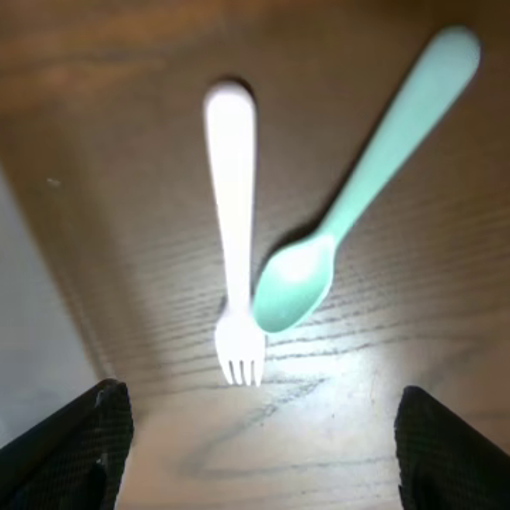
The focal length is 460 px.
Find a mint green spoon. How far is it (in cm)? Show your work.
Location: (298, 274)
Edges: (262, 329), (464, 29)
Size in the image = √((464 - 262)² + (329 - 29)²) = 362 px
Actual size ≈ 16.4 cm
Depth = focal length · actual size / size in the image = 460 · 16.4 / 362 = 20.8 cm
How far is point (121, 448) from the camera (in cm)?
9.8
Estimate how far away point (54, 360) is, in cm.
26.4
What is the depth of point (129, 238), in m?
0.235
